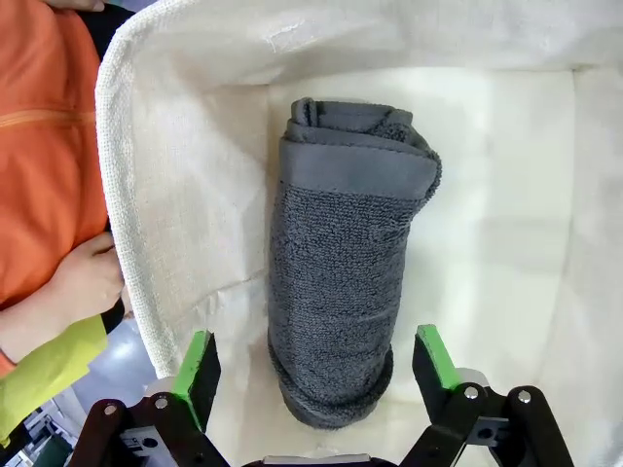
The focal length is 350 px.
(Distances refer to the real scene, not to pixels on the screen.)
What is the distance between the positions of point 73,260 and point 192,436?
1.195 feet

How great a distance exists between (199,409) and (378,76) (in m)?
0.194

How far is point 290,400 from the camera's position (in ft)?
0.692

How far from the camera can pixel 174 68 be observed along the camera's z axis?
0.415 ft

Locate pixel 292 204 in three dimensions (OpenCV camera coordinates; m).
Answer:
(-0.009, -0.017, 0.169)

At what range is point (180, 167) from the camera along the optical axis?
0.151 m

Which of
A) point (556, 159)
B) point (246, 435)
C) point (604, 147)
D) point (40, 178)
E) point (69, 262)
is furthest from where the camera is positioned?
point (69, 262)

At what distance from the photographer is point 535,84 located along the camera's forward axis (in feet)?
0.531

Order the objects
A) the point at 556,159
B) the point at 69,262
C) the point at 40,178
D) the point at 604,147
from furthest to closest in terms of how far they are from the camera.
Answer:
the point at 69,262, the point at 40,178, the point at 556,159, the point at 604,147

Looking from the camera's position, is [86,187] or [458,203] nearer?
[458,203]

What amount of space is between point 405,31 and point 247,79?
0.088m

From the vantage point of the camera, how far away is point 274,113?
221 mm

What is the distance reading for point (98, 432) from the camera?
73mm

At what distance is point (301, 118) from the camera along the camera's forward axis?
0.160 metres

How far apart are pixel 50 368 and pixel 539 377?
57.65 inches

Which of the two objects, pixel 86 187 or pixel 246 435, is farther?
pixel 86 187

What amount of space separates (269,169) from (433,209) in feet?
0.341

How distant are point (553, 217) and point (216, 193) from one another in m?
0.199

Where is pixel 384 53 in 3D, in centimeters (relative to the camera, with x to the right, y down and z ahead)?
(3.7, -9.3, 15.6)

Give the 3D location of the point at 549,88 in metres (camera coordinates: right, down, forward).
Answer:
(0.139, -0.088, 0.159)

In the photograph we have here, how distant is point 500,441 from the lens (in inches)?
3.29

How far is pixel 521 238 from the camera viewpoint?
0.196 m

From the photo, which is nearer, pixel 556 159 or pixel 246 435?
pixel 556 159
